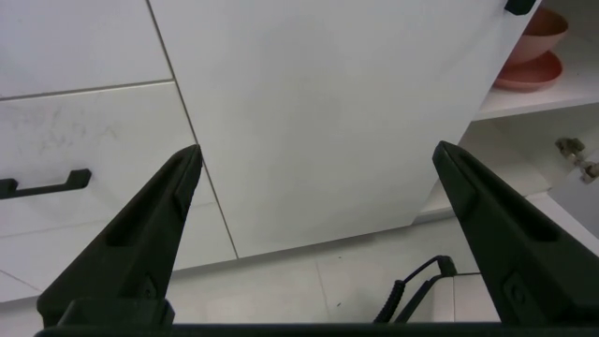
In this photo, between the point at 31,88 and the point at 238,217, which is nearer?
the point at 31,88

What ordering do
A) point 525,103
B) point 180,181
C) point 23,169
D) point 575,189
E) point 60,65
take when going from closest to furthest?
1. point 180,181
2. point 60,65
3. point 23,169
4. point 525,103
5. point 575,189

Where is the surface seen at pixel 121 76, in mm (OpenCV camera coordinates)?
(-155, -83, 265)

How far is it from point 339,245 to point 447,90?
476 millimetres

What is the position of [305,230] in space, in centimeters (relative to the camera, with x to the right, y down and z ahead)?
(1.3, 11.1, 57.8)

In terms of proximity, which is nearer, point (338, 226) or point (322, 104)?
point (322, 104)

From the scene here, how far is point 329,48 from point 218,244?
1.281 ft

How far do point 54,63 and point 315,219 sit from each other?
422 millimetres

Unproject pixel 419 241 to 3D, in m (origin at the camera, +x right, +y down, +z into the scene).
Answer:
(0.300, 0.172, 0.753)

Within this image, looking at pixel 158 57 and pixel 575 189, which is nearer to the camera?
pixel 158 57

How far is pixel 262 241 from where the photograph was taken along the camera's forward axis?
0.57 meters

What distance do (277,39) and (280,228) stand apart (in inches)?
13.91

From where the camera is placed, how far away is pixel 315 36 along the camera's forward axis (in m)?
0.28

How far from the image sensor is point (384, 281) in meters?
0.69

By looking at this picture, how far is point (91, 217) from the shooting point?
0.41m

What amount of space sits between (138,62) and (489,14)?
0.34m

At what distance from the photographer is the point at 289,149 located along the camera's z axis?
0.39m

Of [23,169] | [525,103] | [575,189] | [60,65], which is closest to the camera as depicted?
[60,65]

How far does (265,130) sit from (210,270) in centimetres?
48.7

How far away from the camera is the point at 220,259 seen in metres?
0.59

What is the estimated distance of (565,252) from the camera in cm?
7.5

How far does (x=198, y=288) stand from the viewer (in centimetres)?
68.8

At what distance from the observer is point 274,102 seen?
1.061ft
